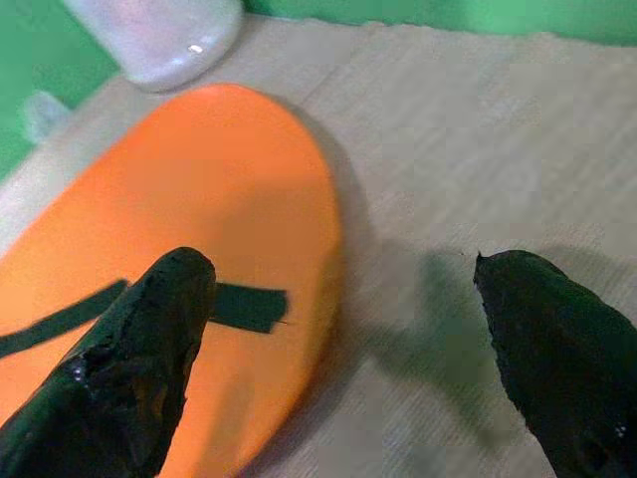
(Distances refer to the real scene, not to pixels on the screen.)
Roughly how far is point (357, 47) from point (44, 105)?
29.5 cm

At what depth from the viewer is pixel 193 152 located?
0.242 metres

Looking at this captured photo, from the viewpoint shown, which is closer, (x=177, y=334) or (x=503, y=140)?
(x=177, y=334)

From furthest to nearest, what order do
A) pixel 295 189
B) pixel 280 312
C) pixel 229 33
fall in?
pixel 229 33
pixel 295 189
pixel 280 312

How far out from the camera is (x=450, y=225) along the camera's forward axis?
0.497 feet

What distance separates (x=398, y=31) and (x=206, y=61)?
151 mm

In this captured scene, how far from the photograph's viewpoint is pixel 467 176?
0.524 feet

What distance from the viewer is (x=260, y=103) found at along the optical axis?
0.228 meters

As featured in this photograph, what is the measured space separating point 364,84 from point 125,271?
0.541 feet

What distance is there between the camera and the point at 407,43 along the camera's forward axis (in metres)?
0.220

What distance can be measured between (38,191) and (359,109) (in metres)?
0.277

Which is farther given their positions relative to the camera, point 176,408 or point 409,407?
point 409,407

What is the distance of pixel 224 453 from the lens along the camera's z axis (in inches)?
5.35

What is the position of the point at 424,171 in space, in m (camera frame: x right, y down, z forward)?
(0.045, -0.027, 0.171)

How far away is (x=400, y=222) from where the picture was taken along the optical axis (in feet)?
0.531

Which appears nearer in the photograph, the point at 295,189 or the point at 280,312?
the point at 280,312

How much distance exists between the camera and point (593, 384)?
61 mm

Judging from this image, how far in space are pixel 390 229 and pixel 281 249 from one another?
0.153ft

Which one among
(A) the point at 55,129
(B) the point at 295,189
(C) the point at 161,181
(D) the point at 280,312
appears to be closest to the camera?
(D) the point at 280,312

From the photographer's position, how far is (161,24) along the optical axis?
283mm

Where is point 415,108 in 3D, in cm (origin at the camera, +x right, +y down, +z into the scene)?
(4.7, -6.1, 19.3)

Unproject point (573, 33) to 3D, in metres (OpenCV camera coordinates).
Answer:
(0.104, -0.082, 0.164)

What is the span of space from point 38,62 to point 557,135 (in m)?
0.401
